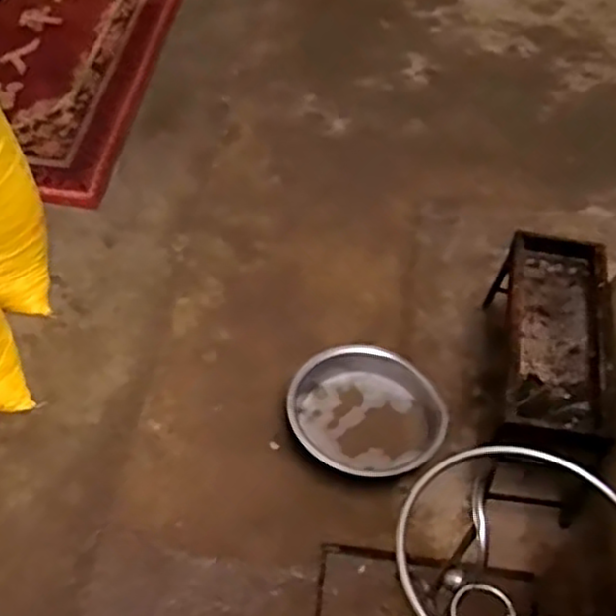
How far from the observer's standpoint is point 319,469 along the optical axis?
1788 millimetres

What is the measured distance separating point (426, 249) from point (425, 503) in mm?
891

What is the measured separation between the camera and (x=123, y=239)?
91.06 inches

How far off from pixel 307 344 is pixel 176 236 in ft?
1.883

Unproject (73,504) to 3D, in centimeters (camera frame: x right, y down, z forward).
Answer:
(-56.2, 46.6, 165.9)

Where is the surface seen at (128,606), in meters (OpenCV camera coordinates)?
(-0.388, 0.640, 1.467)

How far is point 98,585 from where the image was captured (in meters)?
1.472

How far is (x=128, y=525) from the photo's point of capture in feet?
5.413

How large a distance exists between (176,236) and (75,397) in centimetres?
68.3

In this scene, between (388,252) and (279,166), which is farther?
(279,166)

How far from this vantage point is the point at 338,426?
184.0 cm

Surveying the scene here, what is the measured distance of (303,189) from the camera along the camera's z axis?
2.650 m

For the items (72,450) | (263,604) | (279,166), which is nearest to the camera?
(263,604)

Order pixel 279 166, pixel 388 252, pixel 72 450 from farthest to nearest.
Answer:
pixel 279 166 → pixel 388 252 → pixel 72 450

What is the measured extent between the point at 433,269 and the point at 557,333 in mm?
606

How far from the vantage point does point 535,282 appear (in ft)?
6.422

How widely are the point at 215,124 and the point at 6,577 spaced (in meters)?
1.788

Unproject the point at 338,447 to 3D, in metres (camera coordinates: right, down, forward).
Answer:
(0.074, 0.350, 1.800)

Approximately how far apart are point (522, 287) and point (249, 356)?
2.404ft

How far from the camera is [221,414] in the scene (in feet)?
6.191

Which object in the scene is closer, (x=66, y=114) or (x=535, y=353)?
(x=535, y=353)

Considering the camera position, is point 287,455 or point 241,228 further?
point 241,228

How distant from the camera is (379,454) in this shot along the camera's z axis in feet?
5.925
